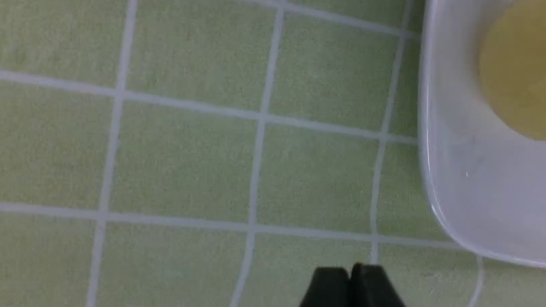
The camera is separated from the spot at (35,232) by 194mm.
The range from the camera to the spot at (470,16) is 221mm.
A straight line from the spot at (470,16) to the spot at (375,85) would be 45mm long.
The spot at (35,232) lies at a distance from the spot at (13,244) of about 7mm.
